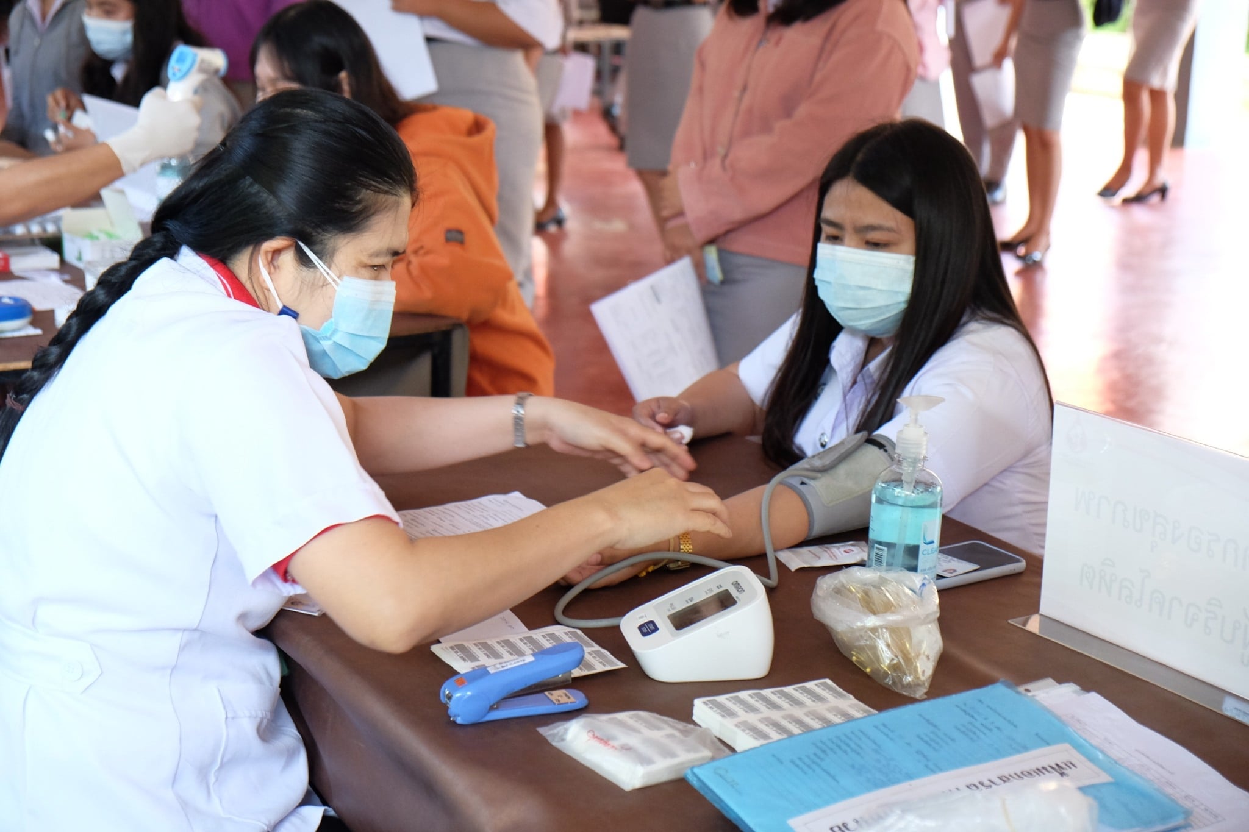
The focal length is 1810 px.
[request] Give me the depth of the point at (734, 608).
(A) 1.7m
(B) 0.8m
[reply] (A) 1.7m
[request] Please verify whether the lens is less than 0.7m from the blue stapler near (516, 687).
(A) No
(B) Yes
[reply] (A) No
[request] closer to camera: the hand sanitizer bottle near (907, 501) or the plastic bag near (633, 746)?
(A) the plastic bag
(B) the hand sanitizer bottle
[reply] (A) the plastic bag
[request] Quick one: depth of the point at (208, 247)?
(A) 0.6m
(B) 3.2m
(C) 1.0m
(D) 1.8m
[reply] (D) 1.8m
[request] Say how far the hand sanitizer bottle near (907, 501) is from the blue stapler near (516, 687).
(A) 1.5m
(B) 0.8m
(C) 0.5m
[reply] (C) 0.5m
